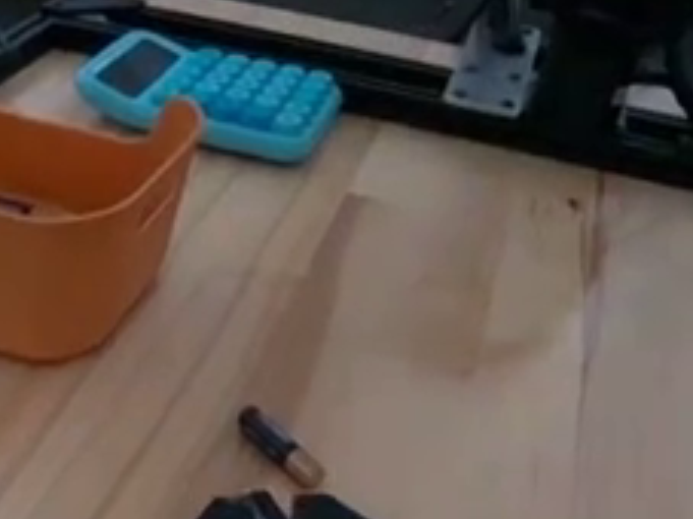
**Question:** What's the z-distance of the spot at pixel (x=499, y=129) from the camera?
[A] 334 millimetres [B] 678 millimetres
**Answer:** [B] 678 millimetres

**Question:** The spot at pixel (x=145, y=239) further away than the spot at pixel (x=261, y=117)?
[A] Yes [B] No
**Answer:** [B] No

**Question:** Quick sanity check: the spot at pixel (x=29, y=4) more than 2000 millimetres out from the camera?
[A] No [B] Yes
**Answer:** [B] Yes

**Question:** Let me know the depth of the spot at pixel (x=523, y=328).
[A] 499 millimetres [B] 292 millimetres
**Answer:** [A] 499 millimetres

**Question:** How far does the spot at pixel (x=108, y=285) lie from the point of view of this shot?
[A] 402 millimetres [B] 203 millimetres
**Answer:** [A] 402 millimetres

